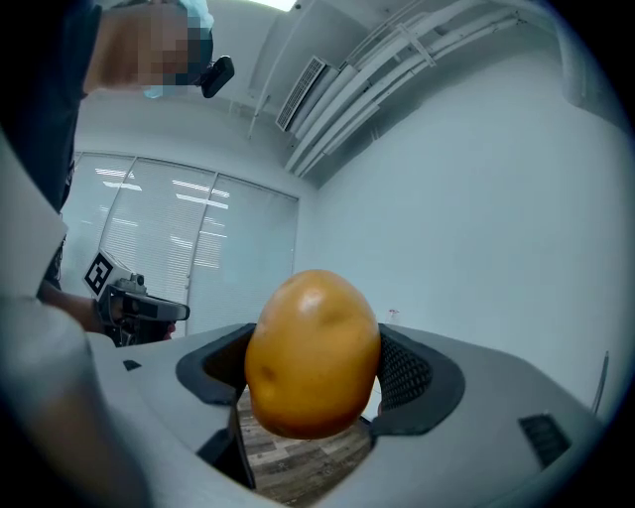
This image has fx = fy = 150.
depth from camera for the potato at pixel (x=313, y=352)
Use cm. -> Somewhere near 5.9 centimetres.
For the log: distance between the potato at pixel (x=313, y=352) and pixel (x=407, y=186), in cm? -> Best guess: 128.8 centimetres.
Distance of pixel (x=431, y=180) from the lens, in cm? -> I'd estimate 83.6 centimetres.
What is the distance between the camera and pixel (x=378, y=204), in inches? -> Roughly 48.1 inches from the viewpoint.
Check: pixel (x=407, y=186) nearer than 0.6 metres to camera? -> no
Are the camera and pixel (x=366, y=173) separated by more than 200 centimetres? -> no
